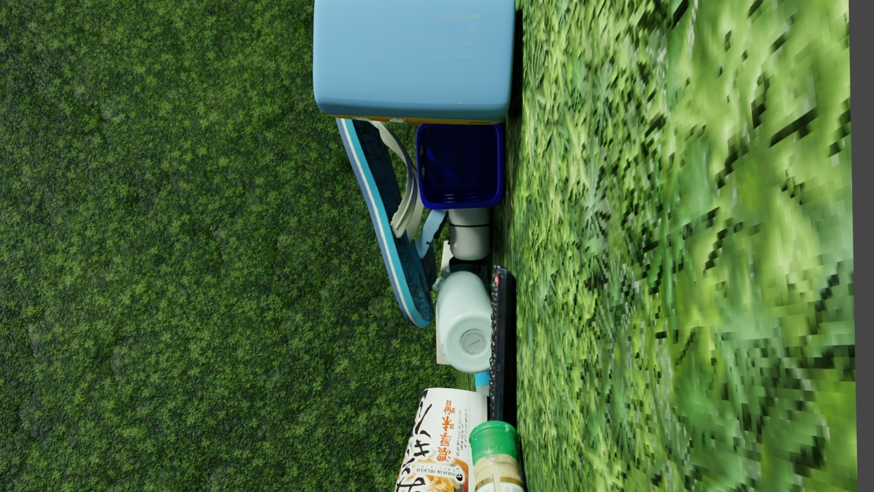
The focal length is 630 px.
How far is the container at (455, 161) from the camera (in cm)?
65.5
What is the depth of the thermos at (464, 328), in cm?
70.6
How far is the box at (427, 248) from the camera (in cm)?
83.3
